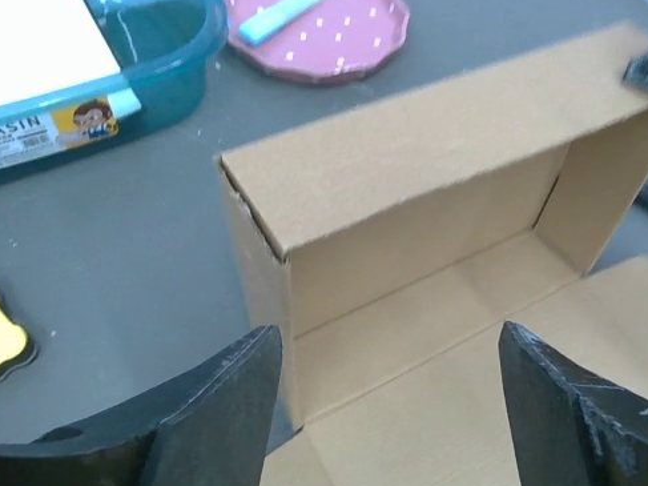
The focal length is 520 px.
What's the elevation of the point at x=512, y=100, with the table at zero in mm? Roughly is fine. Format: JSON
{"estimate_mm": 181}
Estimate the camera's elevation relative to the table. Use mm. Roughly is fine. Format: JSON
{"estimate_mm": 350}
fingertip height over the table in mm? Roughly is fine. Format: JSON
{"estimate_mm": 213}
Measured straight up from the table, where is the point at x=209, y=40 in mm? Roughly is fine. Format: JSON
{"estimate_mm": 81}
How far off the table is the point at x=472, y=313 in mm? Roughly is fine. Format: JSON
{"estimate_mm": 0}
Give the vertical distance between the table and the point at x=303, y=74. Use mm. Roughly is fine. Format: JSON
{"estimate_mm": 17}
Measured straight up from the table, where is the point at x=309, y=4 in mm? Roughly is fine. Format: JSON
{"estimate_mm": 18}
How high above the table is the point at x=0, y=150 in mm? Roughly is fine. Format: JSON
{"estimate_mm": 45}
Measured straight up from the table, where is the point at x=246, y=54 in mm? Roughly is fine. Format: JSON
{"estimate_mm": 16}
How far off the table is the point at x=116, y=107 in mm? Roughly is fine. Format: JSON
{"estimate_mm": 49}
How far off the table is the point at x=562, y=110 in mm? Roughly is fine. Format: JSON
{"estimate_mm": 180}
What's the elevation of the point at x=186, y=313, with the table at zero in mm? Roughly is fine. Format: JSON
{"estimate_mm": 0}
